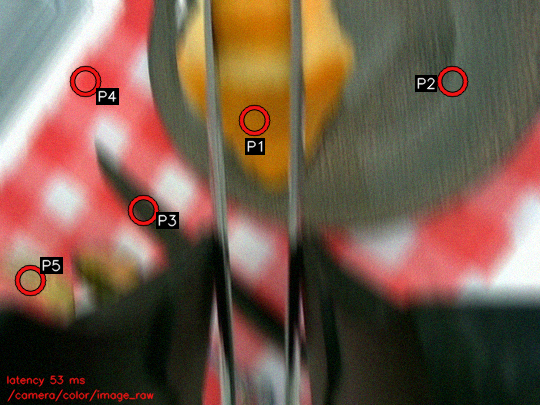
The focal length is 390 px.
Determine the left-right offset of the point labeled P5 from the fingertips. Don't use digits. Left: seven inches.
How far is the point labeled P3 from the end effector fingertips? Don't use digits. Six inches.
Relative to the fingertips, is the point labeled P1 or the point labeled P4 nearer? The point labeled P1.
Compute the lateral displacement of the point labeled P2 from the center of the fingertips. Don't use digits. Right: four inches.
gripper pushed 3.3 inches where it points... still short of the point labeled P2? Yes.
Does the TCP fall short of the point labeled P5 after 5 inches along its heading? No.
